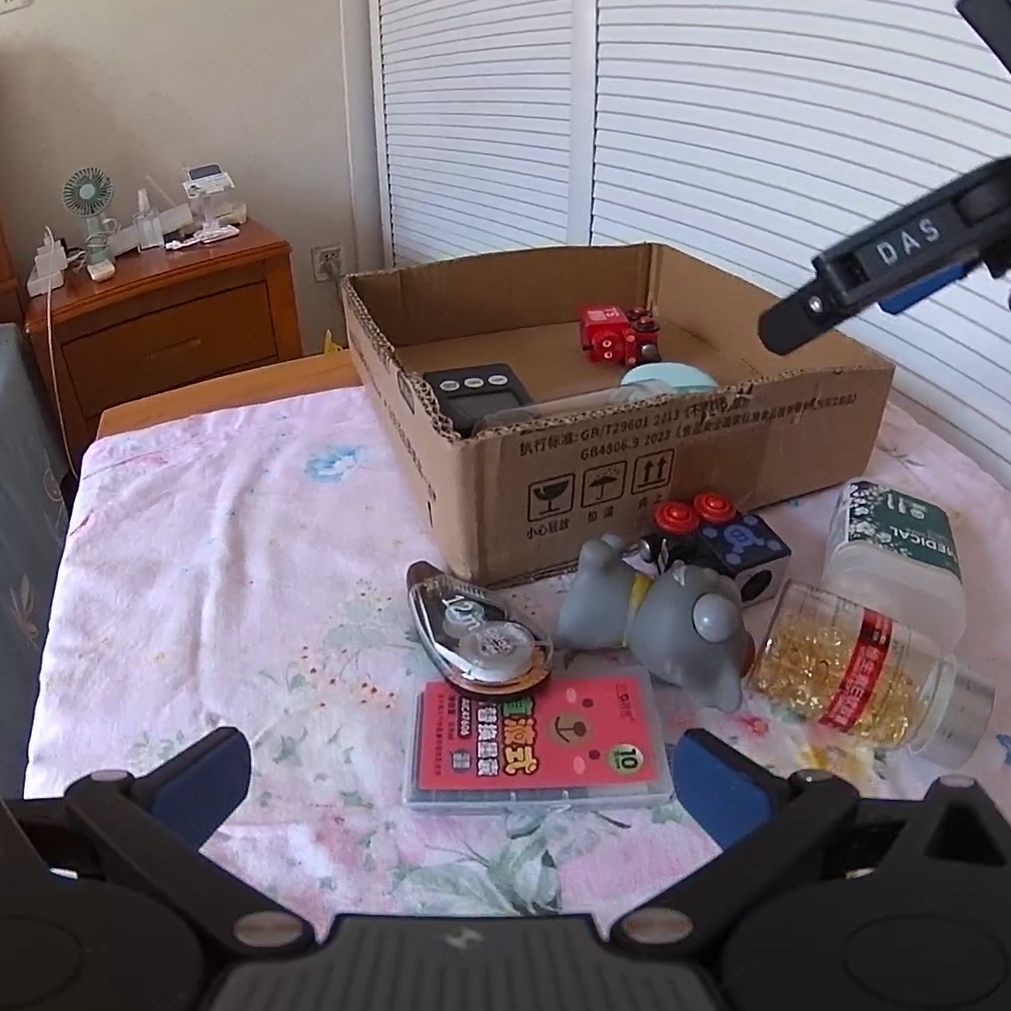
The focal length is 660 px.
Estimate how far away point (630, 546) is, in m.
0.29
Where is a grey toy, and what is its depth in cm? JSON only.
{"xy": [666, 617], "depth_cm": 21.7}
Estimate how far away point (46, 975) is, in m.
0.04
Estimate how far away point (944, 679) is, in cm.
18.6
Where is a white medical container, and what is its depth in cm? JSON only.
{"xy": [897, 551], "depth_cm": 23.0}
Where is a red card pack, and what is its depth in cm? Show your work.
Location: (542, 741)
Opposite edges: (414, 741), (658, 735)
Span in pixels = sqrt((658 - 414)**2 + (741 - 735)**2) = 244 px
True span ~ 8.3 cm
Distance from the camera = focal length * true span / span in pixels = 660 * 8.3 / 244 = 22.5 cm
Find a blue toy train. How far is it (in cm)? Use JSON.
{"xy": [728, 542], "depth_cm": 25.9}
